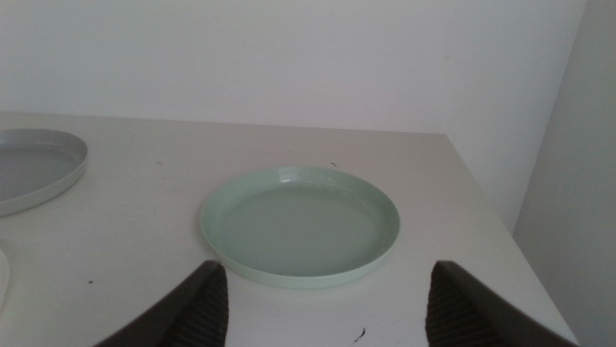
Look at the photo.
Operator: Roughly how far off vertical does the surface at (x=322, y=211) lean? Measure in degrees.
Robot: 89
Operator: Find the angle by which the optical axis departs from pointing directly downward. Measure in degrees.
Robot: 62
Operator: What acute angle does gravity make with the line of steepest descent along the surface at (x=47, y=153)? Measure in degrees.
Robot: 86
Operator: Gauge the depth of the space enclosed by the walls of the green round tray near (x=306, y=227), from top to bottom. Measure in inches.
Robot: 0.7
